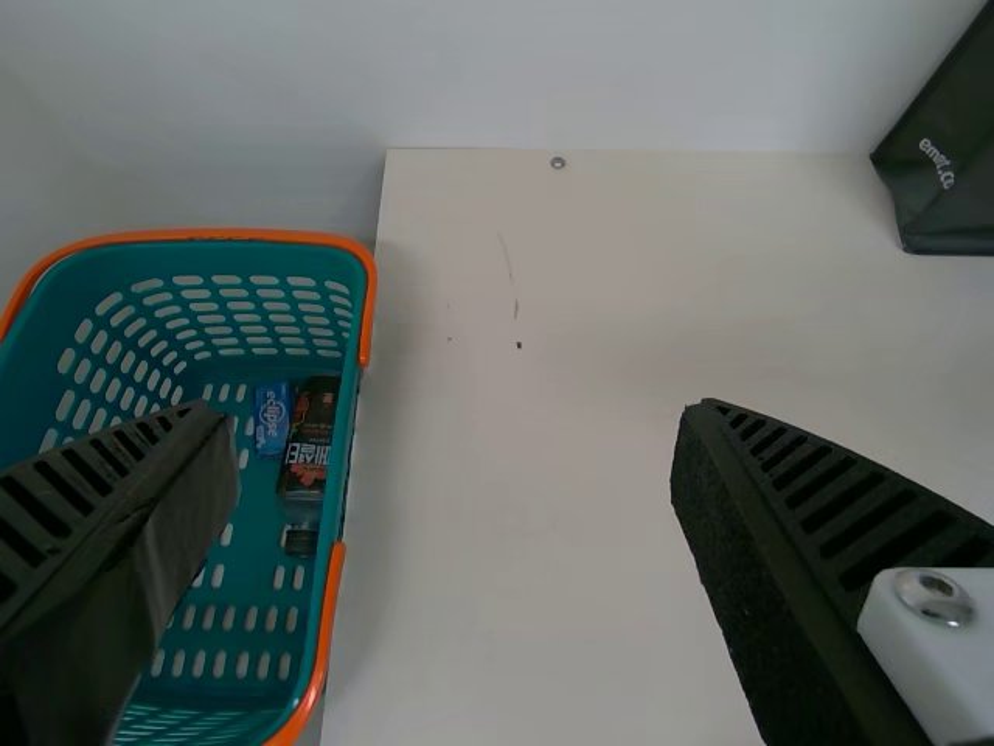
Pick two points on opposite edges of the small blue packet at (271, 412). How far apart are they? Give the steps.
Physical size ~ 7.0 cm
Edge pixels: (271, 386), (271, 456)
Size in pixels = 456 - 386 = 70 px
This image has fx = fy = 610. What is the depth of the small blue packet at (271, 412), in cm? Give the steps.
Depth = focal length * physical size / size in pixels = 610 * 7.0 / 70 = 61.0 cm
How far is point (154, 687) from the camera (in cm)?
50.6
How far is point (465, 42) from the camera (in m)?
0.502
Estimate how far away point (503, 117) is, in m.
0.569
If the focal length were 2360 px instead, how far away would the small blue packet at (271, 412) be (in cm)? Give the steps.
Depth = focal length * physical size / size in pixels = 2360 * 7.0 / 70 = 236.0 cm
